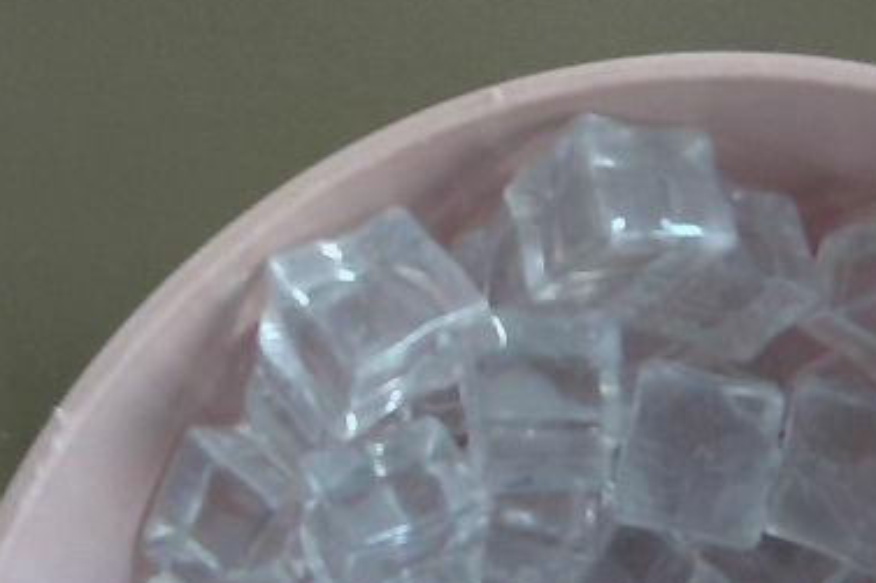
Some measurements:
How far away does the ice seen at column 695, row 470 sit from the point where this was shot, in inches? Number only.
6.2
What gripper opening do I need for the ice seen at column 695, row 470, in inches? Number only.
0.9
